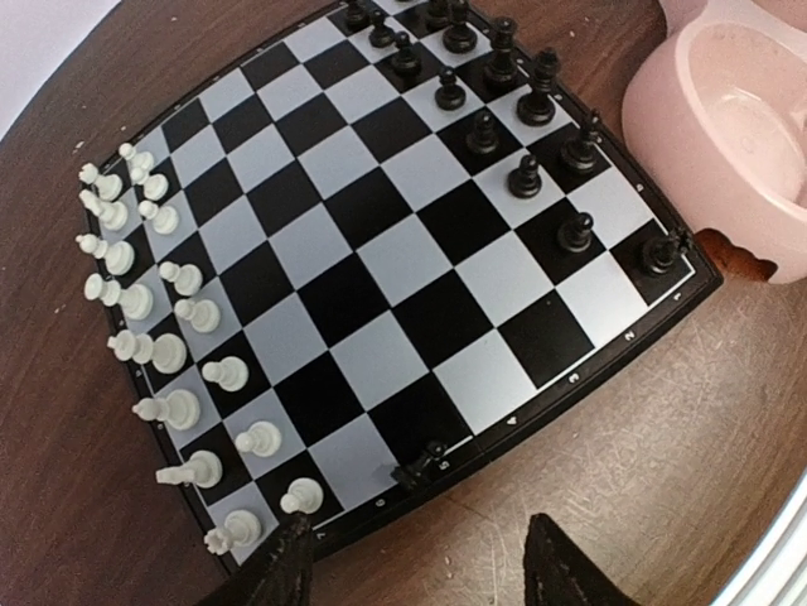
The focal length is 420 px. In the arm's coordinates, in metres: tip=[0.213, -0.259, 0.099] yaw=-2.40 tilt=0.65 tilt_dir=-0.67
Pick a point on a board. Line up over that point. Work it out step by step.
Board: pixel (405, 303)
Spot straight below the gripper: (441, 483)
Offset right in the picture ≈ -0.015 m
Offset up in the picture ≈ 0.076 m
Picture right, in the arm's axes = (cos(yaw), sin(yaw)) = (cos(-2.40), sin(-2.40)) = (-0.737, -0.675)
Picture up, in the arm's axes = (-sin(yaw), cos(yaw)) = (0.675, -0.737)
Move = offset right × picture right + offset up × picture up = -0.015 × (-0.737, -0.675) + 0.076 × (0.675, -0.737) = (0.062, -0.046) m
Target = tip + move = (0.213, -0.259) + (0.062, -0.046) = (0.275, -0.305) m
Length of the move = √(0.062² + (-0.046)²) = 0.077 m
Lined up before moving (within 0.02 m)? 0.077 ≥ 0.02, so no
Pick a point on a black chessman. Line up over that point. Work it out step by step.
Black chessman: pixel (536, 107)
Spot straight below the gripper: (441, 483)
Offset right in the picture ≈ 0.049 m
Offset up in the picture ≈ 0.168 m
Picture right, in the arm's axes = (cos(yaw), sin(yaw)) = (cos(-2.40), sin(-2.40)) = (-0.737, -0.675)
Picture up, in the arm's axes = (-sin(yaw), cos(yaw)) = (0.675, -0.737)
Move = offset right × picture right + offset up × picture up = 0.049 × (-0.737, -0.675) + 0.168 × (0.675, -0.737) = (0.077, -0.157) m
Target = tip + move = (0.213, -0.259) + (0.077, -0.157) = (0.290, -0.416) m
Length of the move = √(0.077² + (-0.157)²) = 0.175 m
Lined up before moving (within 0.02 m)? 0.175 ≥ 0.02, so no
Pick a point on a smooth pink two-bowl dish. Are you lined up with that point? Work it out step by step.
Smooth pink two-bowl dish: pixel (715, 104)
Spot straight below the gripper: (441, 483)
Offset right in the picture ≈ 0.170 m
Offset up in the picture ≈ 0.198 m
Picture right, in the arm's axes = (cos(yaw), sin(yaw)) = (cos(-2.40), sin(-2.40)) = (-0.737, -0.675)
Picture up, in the arm's axes = (-sin(yaw), cos(yaw)) = (0.675, -0.737)
Move = offset right × picture right + offset up × picture up = 0.170 × (-0.737, -0.675) + 0.198 × (0.675, -0.737) = (0.008, -0.261) m
Target = tip + move = (0.213, -0.259) + (0.008, -0.261) = (0.221, -0.520) m
Length of the move = √(0.008² + (-0.261)²) = 0.261 m
Lined up (within 0.02 m)? 0.261 ≥ 0.02, so no
